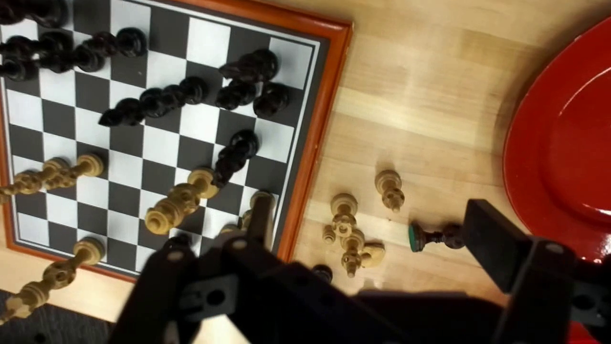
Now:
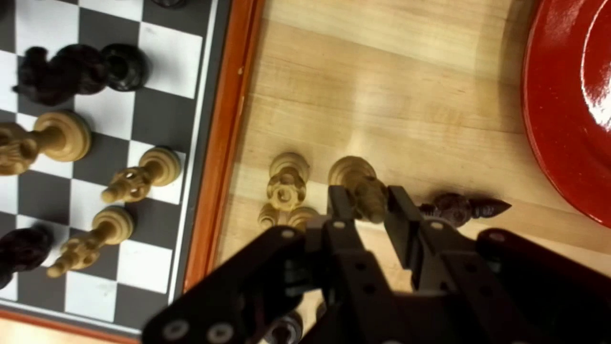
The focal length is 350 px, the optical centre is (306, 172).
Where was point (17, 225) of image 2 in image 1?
[170, 234]
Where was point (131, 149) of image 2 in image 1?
[244, 191]
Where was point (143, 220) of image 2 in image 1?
hidden
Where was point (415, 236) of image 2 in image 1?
on the gripper
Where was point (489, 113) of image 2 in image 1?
[483, 173]
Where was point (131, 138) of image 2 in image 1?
[245, 185]
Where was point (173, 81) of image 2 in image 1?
[273, 152]
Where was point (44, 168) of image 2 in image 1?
hidden
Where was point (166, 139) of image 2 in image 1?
[266, 185]
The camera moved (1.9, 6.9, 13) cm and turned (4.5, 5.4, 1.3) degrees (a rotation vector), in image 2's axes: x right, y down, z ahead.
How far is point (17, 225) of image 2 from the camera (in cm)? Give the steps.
Match in image 1: (170, 234)
Lens distortion: small
Without the rotation = (170, 234) rotated by (-4.5, -5.4, -1.3) degrees = (129, 270)
Disparity in x = 129 - 17 = 112 px
Pixels from centre = 129 - 306 = -177 px
Depth = (focal length · move right - pixels from centre · move ahead) / disparity = (350 · 1.9 - (-177) · 13) / 112 = (665 - (-2301)) / 112 = 2966 / 112 = 26.5 cm
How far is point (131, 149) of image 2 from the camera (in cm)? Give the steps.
Match in image 1: (244, 191)
Lens distortion: small
Without the rotation = (244, 191) rotated by (-4.5, -5.4, -1.3) degrees = (209, 221)
Disparity in x = 209 - 131 = 78 px
Pixels from centre = 209 - 306 = -97 px
Depth = (focal length · move right - pixels from centre · move ahead) / disparity = (350 · 1.9 - (-97) · 13) / 78 = (665 - (-1261)) / 78 = 1926 / 78 = 24.7 cm
